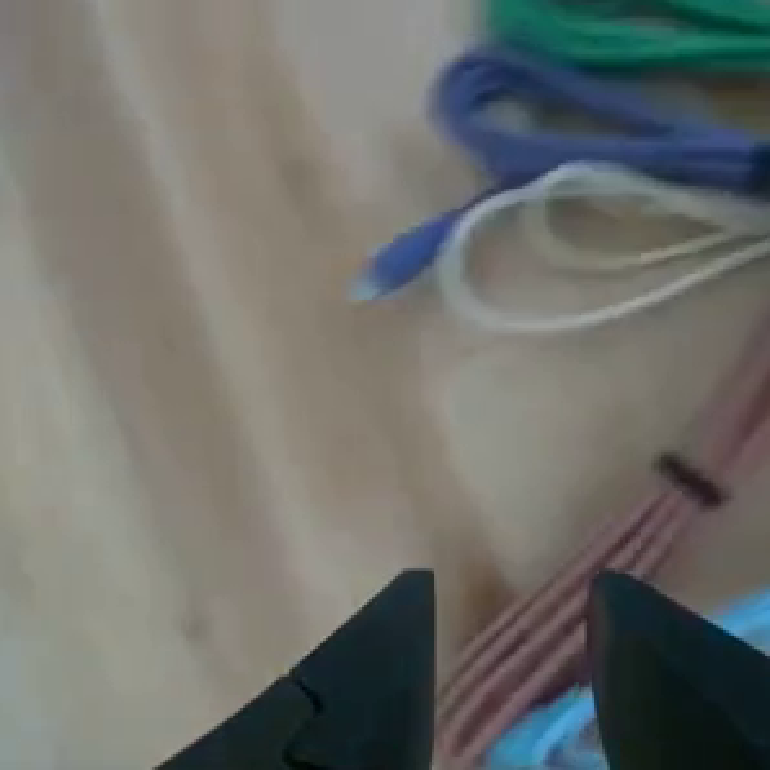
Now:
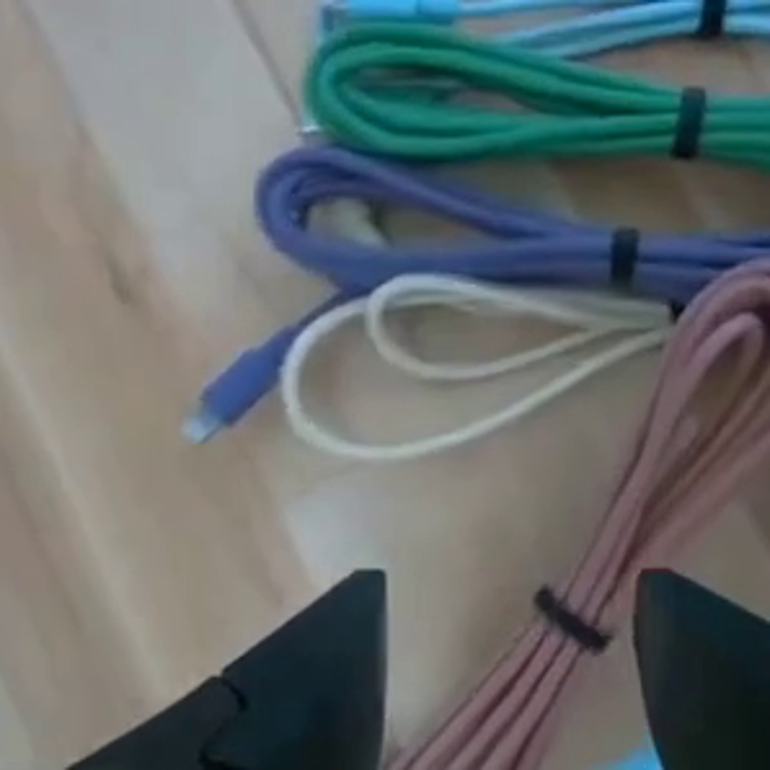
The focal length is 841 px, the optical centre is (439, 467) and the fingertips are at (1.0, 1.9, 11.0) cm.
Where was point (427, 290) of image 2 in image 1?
[587, 181]
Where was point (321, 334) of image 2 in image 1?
[482, 218]
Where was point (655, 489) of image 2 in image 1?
out of view
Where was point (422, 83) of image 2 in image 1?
out of view
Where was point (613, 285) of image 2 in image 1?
[753, 190]
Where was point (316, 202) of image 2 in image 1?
[490, 98]
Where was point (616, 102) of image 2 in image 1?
out of view
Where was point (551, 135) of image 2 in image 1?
[711, 51]
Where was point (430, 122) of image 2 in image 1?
[603, 31]
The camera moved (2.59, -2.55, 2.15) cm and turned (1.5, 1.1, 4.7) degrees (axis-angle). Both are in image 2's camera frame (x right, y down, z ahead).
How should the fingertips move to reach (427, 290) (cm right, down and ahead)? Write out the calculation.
In image 1: (587, 181)
Lens distortion: small
Corrected for the turn = (587, 181) rotated by (-1.5, -1.1, -4.7) degrees = (546, 196)
Parallax in x = 546 − 427 = 119 px
Pixels from centre = 546 − 439 = 107 px
Depth = (focal length × move right − pixels from centre × move ahead) ÷ parallax = (841 × 2.59 − 107 × 2.15) ÷ 119 = (2178.19 − 230.05) ÷ 119 = 1948.14 ÷ 119 = 16.4 cm
Right of the camera = (x − centre x) × depth ÷ focal length = (427 − 439) × 16.4 ÷ 841 = -0.2 cm
Down from the camera = (y − centre y) × depth ÷ focal length = (290 − 467) × 16.4 ÷ 841 = -3.5 cm
From the fingertips = (right, down, depth) − fingertips = (-0.2, -3.5, 16.4) − (1.0, 1.9, 11.0) = (-1.2, -5.4, 5.4) cm
If I closed now, would that point be between the fingertips? no
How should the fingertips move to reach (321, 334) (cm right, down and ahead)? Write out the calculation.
In image 1: (482, 218)
Lens distortion: small
Corrected for the turn = (482, 218) rotated by (-1.5, -1.1, -4.7) degrees = (446, 240)
Parallax in x = 446 − 321 = 125 px
Pixels from centre = 446 − 439 = 7 px
Depth = (focal length × move right − pixels from centre × move ahead) ÷ parallax = (841 × 2.59 − 7 × 2.15) ÷ 125 = (2178.19 − 15.05) ÷ 125 = 2163.14 ÷ 125 = 17.3 cm
Right of the camera = (x − centre x) × depth ÷ focal length = (321 − 439) × 17.3 ÷ 841 = -2.4 cm
Down from the camera = (y − centre y) × depth ÷ focal length = (334 − 467) × 17.3 ÷ 841 = -2.7 cm
From the fingertips = (right, down, depth) − fingertips = (-2.4, -2.7, 17.3) − (1.0, 1.9, 11.0) = (-3.4, -4.6, 6.3) cm
If I closed now, would that point be between the fingertips? no
